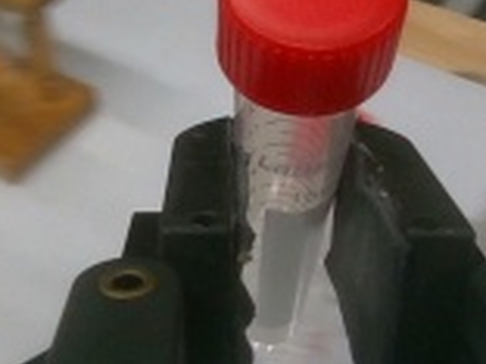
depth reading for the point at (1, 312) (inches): 11
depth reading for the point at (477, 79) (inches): 17
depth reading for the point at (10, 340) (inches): 11
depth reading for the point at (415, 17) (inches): 19
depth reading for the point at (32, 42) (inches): 12
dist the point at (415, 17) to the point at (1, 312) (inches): 13
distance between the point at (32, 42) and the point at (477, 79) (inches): 11
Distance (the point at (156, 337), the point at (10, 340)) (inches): 9
